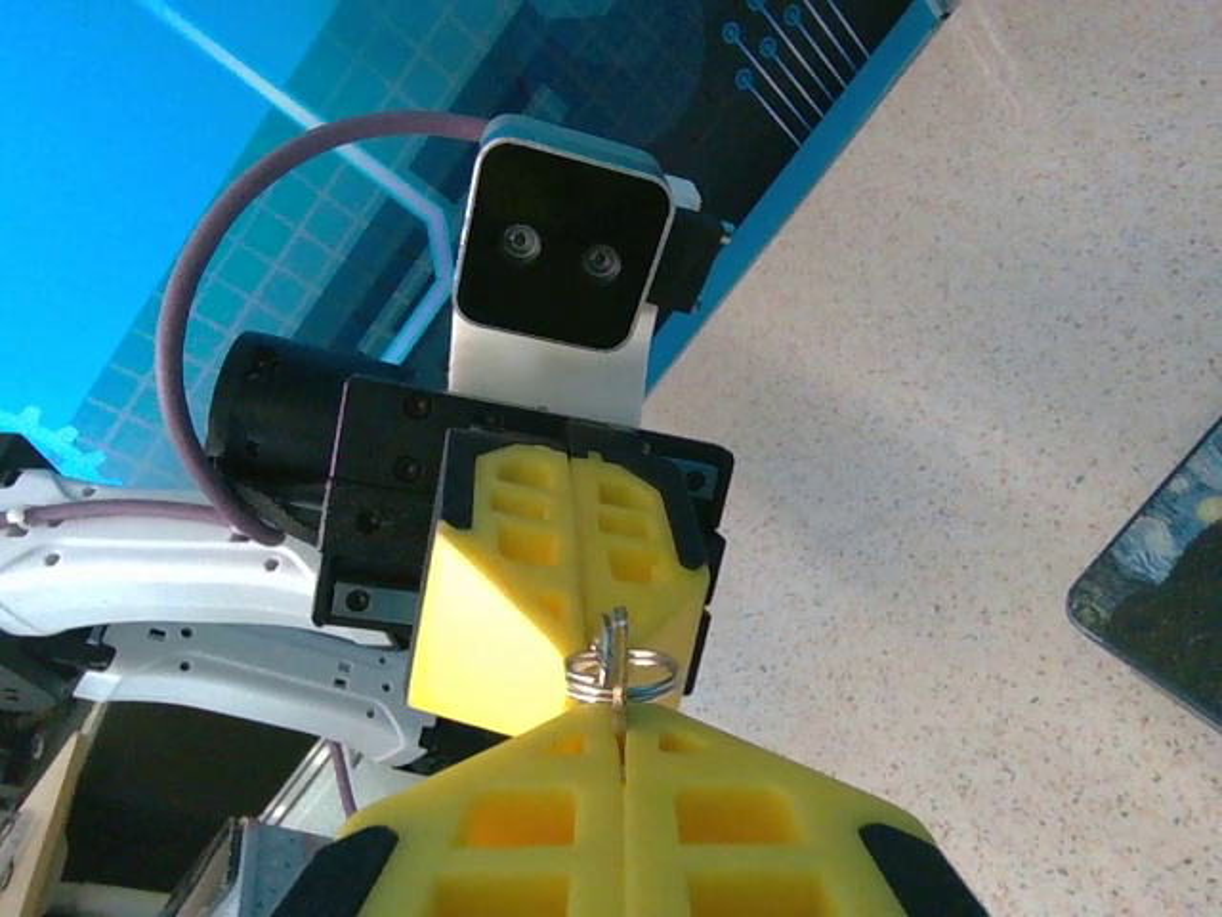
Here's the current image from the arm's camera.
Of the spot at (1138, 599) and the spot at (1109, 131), the spot at (1109, 131) is lower.
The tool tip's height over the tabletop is 13.5 inches.
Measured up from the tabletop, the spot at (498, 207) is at 14.4 inches.
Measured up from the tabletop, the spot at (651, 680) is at 12.9 inches.
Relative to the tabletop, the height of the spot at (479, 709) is 13.5 inches.
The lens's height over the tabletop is 16.2 inches.
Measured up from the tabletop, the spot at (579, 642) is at 13.4 inches.
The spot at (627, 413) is 12.0 inches above the tabletop.
